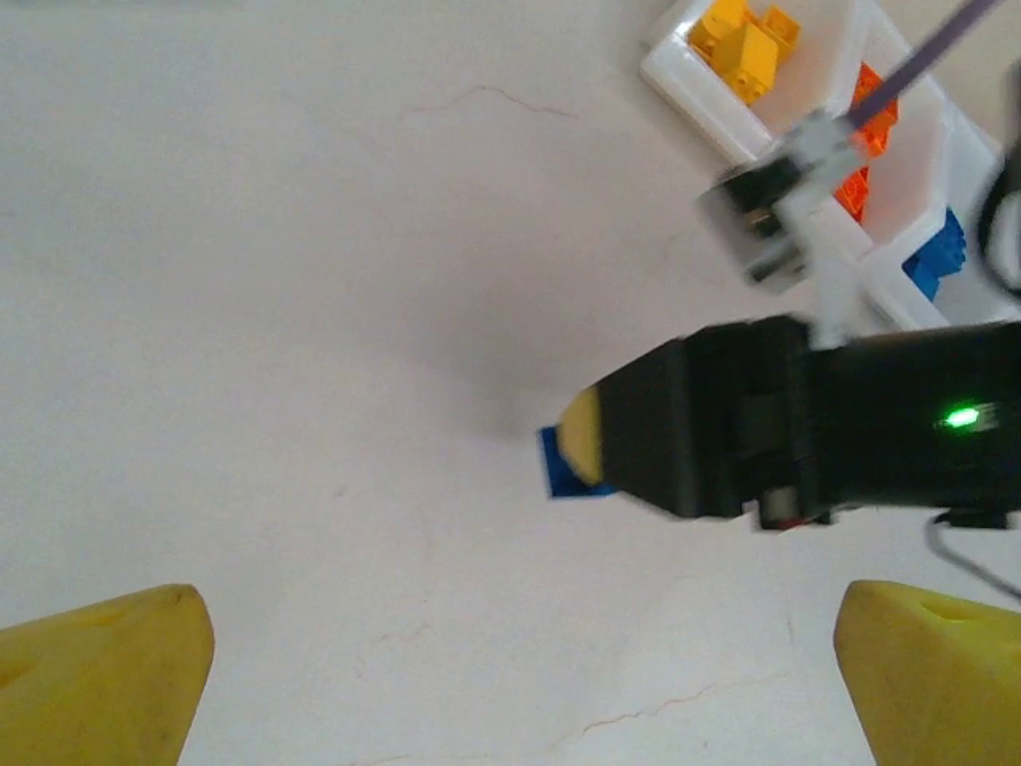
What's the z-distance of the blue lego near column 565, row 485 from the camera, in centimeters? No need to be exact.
26 cm
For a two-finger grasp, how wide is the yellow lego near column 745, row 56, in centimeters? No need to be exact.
5 cm
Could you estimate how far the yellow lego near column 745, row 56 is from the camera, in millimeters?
415 mm
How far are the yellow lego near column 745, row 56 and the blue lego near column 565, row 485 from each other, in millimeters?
329 mm
